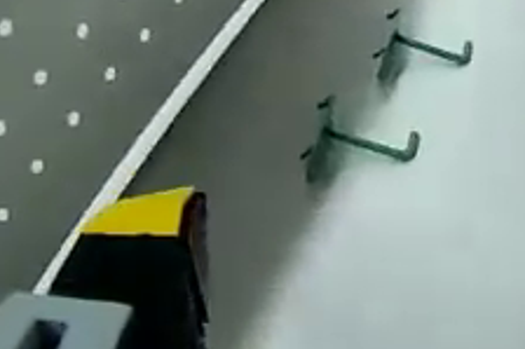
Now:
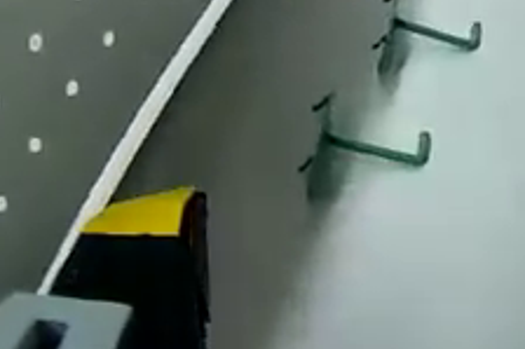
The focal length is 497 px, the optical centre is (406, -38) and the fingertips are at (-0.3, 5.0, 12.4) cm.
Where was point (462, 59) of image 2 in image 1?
[455, 72]
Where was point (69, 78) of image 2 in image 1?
[71, 110]
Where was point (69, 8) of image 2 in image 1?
[73, 47]
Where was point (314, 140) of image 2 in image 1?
[316, 133]
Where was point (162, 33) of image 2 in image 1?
[161, 74]
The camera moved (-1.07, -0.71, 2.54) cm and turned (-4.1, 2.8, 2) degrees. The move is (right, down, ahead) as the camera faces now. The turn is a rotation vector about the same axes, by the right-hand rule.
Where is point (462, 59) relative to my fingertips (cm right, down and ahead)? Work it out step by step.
Match in image 1: (455, 72)
Lens distortion: small
Corrected for the turn = (455, 72) rotated by (4.1, -2.8, -2) degrees = (433, 34)
Shift in x = 433 - 462 = -29 px
Pixels from centre = 433 - 406 = 27 px
Depth = (focal length · move right - pixels from centre · move ahead) / shift = (497 · (-1.07) - 27 · 2.54) / (-29) = (-531.79 - 68.58) / (-29) = -600.37 / (-29) = 20.7 cm
Right of the camera = (x - centre x) · depth / focal length = (462 - 406) · 20.7 / 497 = 2.3 cm
Down from the camera = (y - centre y) · depth / focal length = (59 - (-38)) · 20.7 / 497 = 4.0 cm
From the fingertips = (right, down, depth) - fingertips = (2.3, 4.0, 20.7) - (-0.3, 5.0, 12.4) = (2.6, -1.0, 8.3) cm
Between the fingers? no
